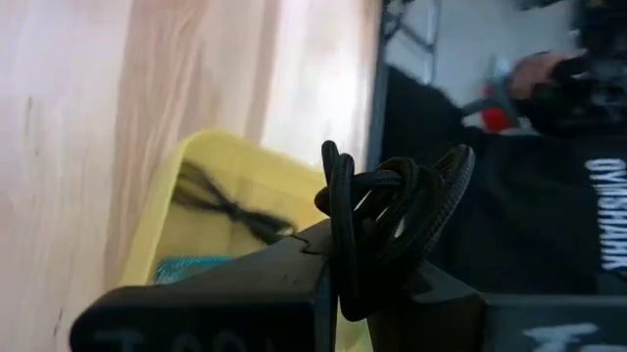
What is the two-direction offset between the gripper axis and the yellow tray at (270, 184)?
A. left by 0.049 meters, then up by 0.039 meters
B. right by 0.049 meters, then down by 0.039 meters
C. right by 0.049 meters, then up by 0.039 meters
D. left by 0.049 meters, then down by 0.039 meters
D. left by 0.049 meters, then down by 0.039 meters
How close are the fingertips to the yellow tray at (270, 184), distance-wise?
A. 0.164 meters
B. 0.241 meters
A. 0.164 meters
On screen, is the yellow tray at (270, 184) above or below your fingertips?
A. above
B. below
A. above
